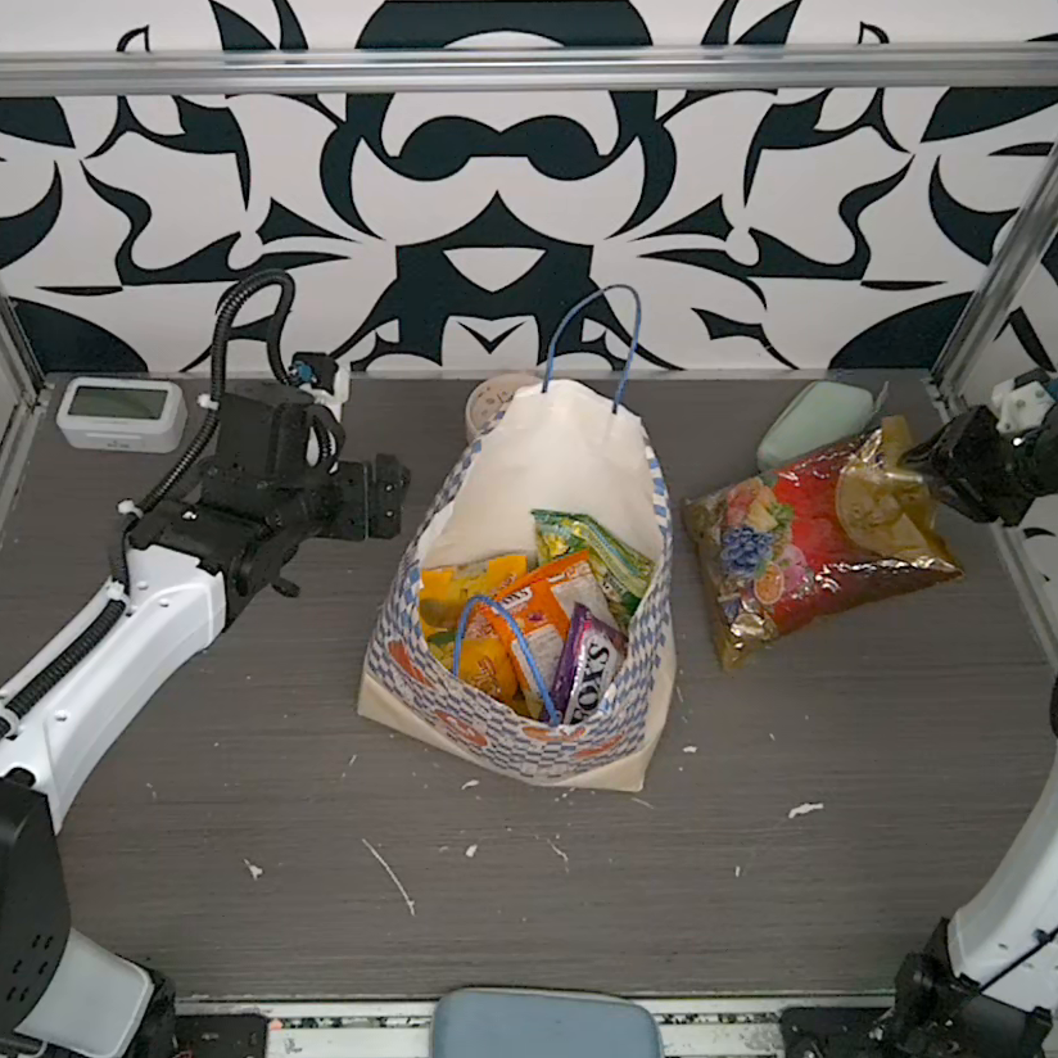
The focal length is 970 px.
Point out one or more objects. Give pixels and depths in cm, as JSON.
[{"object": "grey-blue pouch", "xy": [497, 1052], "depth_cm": 73.3}]
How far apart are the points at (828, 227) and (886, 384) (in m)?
0.214
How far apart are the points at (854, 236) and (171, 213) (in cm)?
78.9
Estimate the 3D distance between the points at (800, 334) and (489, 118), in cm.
50.1
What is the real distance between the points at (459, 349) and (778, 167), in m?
0.434
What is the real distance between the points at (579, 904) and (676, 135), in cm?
76.6
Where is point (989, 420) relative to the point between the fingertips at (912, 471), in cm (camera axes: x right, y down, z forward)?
2.4, -4.6, -9.4
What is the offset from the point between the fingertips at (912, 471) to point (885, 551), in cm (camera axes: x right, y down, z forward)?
-5.3, 7.5, -5.8
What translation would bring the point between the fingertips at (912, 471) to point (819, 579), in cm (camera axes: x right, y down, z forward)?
-11.0, 10.2, -4.7
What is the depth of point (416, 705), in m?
0.876
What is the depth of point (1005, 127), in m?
1.014
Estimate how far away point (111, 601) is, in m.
0.537
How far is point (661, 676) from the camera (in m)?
0.883
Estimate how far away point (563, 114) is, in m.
1.015
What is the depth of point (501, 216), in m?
1.106
